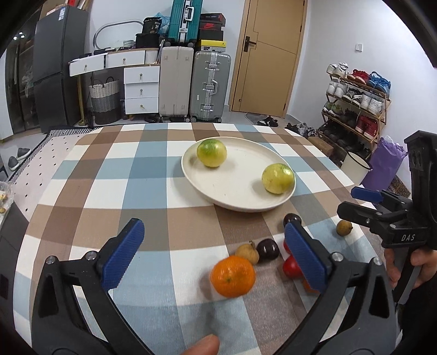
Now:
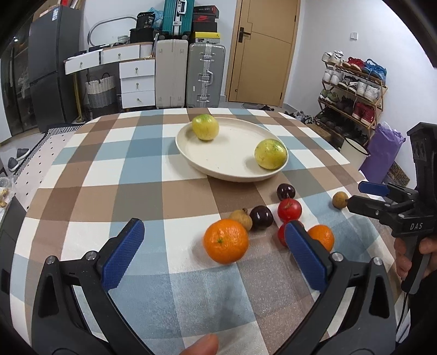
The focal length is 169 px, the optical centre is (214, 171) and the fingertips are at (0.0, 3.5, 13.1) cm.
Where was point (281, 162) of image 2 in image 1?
[287, 187]
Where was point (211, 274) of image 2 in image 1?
[218, 306]
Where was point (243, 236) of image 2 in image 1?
[250, 273]
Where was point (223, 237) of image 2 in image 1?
[231, 276]
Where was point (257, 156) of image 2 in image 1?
[264, 179]
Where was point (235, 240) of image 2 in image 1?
[243, 278]
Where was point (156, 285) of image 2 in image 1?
[164, 316]
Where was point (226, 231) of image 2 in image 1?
[235, 270]
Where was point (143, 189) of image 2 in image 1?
[147, 215]
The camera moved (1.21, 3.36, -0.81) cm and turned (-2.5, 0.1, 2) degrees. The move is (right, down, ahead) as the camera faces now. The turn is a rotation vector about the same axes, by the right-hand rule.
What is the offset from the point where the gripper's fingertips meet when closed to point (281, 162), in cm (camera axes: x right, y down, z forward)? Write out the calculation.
Same point in image 1: (287, 187)
Lens distortion: too large to triangulate
Depth ≈ 29.1 cm
Right of the camera ≈ 12.3 cm
Down from the camera ≈ -1.6 cm
Offset = (right, down, depth) - fingertips = (12.3, -1.6, 29.1) - (0.0, 3.5, 13.1) = (12.3, -5.1, 16.0) cm
Between the fingers? no
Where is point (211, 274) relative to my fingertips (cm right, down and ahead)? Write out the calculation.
Same point in image 1: (218, 306)
Lens distortion: too large to triangulate
Depth ≈ 16.2 cm
Right of the camera ≈ -0.3 cm
Down from the camera ≈ 11.4 cm
Offset = (right, down, depth) - fingertips = (-0.3, 11.4, 16.2) - (0.0, 3.5, 13.1) = (-0.3, 7.9, 3.1) cm
Between the fingers? no
